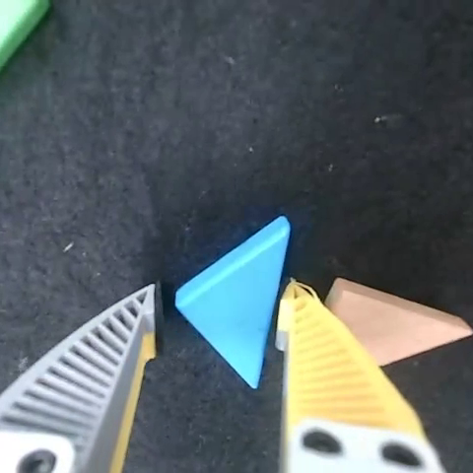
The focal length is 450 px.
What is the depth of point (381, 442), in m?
0.073
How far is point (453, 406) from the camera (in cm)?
12.9
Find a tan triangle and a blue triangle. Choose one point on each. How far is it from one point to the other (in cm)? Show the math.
Tan triangle: at (395, 326), depth ≈ 11.2 cm
Blue triangle: at (237, 290), depth ≈ 11.2 cm
Offset in the image plane ≈ 4.0 cm
Depth offset = 11.2 - 11.2 = 0.0 cm
Straight-line distance = sqrt(offset in the image plane^2 + depth offset^2) = sqrt(4.0^2 + 0.0^2) = 4.0 cm
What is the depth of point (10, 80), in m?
0.101
